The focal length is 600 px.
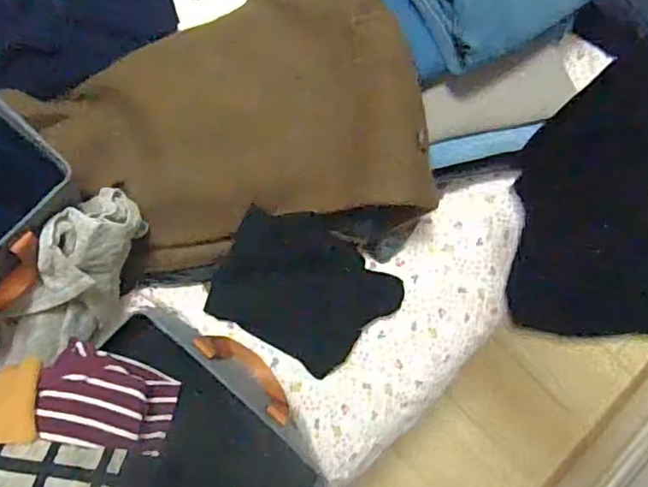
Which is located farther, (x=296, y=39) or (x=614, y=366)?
(x=614, y=366)

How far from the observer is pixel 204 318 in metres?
0.821

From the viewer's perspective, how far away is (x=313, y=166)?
77.0 centimetres

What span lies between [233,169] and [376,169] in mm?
189

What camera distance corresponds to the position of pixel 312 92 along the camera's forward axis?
2.478ft

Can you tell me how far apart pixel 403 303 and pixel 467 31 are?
1.215 ft

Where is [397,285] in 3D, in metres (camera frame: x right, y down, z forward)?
(0.101, 0.058, 0.851)

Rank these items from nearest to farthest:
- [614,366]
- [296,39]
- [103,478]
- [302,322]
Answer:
[103,478] → [296,39] → [302,322] → [614,366]

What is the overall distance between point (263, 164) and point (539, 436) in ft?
3.491

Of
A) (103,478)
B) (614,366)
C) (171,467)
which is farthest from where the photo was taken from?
(614,366)

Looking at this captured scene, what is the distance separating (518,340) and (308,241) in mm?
888

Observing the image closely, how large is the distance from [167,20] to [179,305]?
0.406 m

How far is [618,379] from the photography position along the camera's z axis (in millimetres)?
1375

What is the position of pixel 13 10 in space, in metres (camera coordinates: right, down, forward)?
(-0.432, -0.323, 0.796)

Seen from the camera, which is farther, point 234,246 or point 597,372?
point 597,372

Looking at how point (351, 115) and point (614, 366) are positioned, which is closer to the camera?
point (351, 115)

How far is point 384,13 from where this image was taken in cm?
70.8

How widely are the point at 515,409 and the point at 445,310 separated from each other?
75.0 cm

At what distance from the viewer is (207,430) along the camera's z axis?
63.4 centimetres

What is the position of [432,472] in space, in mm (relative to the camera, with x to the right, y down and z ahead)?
(265, 564, 1522)

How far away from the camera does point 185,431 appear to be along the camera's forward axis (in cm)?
62.9

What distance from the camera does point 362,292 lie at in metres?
0.833

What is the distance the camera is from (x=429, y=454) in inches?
60.32
